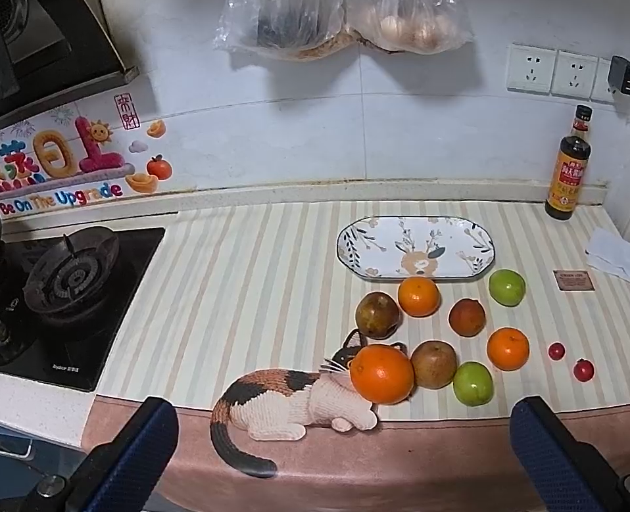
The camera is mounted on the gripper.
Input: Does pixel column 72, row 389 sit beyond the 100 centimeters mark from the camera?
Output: no
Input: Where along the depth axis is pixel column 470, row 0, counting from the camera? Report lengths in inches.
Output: 20.1 inches
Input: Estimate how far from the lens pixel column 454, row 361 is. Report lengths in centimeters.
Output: 48.5 centimeters
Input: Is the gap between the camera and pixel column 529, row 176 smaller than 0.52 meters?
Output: no
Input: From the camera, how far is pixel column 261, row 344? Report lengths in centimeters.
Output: 59.4 centimeters
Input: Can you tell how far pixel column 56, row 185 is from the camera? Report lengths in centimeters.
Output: 85.8 centimeters
